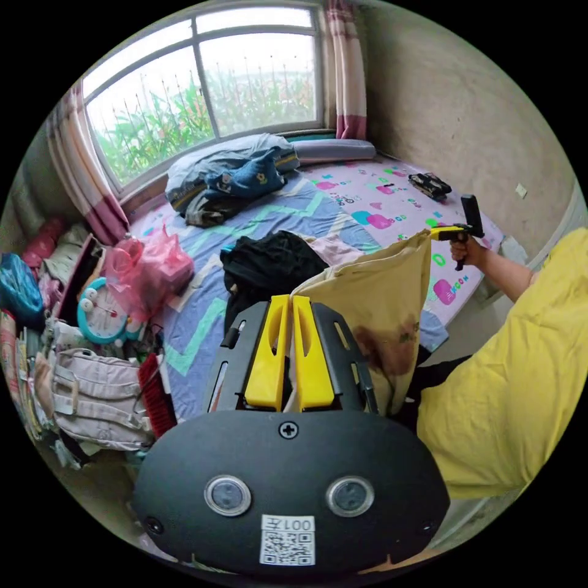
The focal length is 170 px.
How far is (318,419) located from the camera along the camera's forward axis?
0.050 metres

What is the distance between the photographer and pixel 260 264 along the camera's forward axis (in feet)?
1.519

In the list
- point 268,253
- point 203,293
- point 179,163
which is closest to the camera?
point 268,253

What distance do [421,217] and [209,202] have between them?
1325 millimetres

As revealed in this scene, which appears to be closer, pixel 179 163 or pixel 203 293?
pixel 203 293

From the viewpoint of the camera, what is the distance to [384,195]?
102.1 centimetres

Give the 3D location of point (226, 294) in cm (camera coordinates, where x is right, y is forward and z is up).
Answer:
(-26.6, 62.8, 1.8)

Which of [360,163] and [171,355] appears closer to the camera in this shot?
[171,355]

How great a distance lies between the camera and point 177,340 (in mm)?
544

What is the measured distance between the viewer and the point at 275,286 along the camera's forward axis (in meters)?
0.451

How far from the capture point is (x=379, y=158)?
57.92 inches

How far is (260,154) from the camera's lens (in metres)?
0.930

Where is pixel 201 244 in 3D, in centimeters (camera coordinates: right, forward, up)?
(-48.9, 78.8, 28.0)

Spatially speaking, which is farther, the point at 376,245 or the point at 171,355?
the point at 376,245

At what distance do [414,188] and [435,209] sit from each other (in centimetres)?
30.5

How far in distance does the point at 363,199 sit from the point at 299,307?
118.5 cm

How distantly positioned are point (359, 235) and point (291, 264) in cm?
46.2

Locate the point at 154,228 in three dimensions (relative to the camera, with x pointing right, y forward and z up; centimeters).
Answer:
(-113.6, 103.0, 56.0)

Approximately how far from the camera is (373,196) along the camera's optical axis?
3.299ft

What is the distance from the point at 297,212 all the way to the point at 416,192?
112.5 centimetres

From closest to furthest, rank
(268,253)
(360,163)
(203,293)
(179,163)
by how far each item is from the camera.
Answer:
(268,253), (203,293), (179,163), (360,163)

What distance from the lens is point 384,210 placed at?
92.0 cm

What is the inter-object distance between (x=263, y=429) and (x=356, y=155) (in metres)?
2.099
